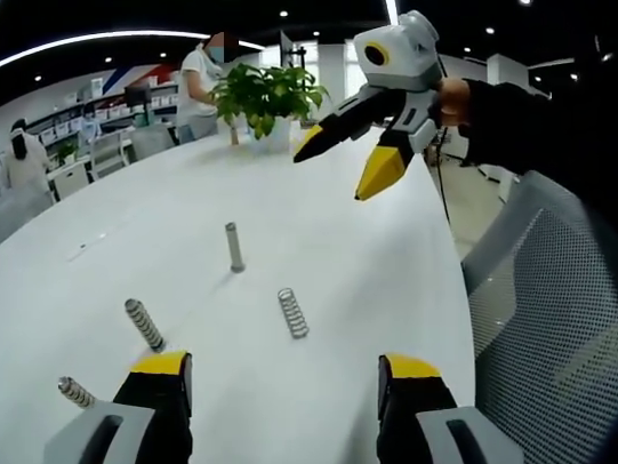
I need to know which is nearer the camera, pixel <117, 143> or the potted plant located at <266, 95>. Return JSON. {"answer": "potted plant located at <266, 95>"}
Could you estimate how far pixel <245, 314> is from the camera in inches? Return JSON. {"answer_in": 8.3}
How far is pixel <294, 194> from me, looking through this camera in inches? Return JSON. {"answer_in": 18.2}
